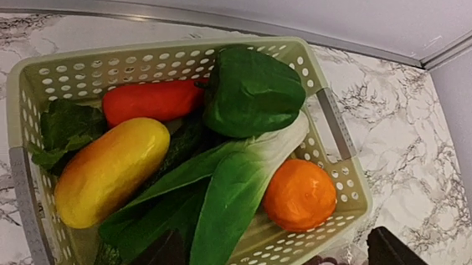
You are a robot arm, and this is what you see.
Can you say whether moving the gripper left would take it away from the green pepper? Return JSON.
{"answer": false}
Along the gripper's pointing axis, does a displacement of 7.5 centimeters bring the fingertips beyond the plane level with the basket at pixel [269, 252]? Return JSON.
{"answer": false}
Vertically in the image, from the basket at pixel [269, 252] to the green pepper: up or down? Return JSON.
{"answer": "up"}
